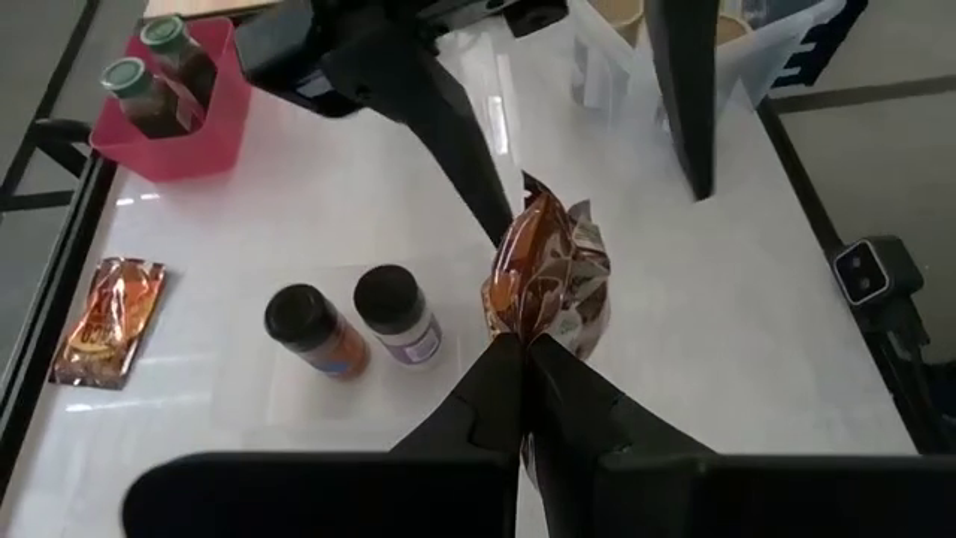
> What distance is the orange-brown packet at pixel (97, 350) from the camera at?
The estimated depth of the orange-brown packet at pixel (97, 350) from the camera is 44.7 centimetres.
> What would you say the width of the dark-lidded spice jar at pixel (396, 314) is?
The dark-lidded spice jar at pixel (396, 314) has a width of 4.0 centimetres.
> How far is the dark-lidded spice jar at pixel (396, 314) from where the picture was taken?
The camera is separated from the dark-lidded spice jar at pixel (396, 314) by 32.0 centimetres.
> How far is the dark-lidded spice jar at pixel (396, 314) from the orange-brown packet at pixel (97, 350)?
The distance separating the dark-lidded spice jar at pixel (396, 314) and the orange-brown packet at pixel (97, 350) is roughly 33.1 centimetres.
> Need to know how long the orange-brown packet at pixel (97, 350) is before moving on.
The real-world length of the orange-brown packet at pixel (97, 350) comes to approximately 12.4 centimetres.
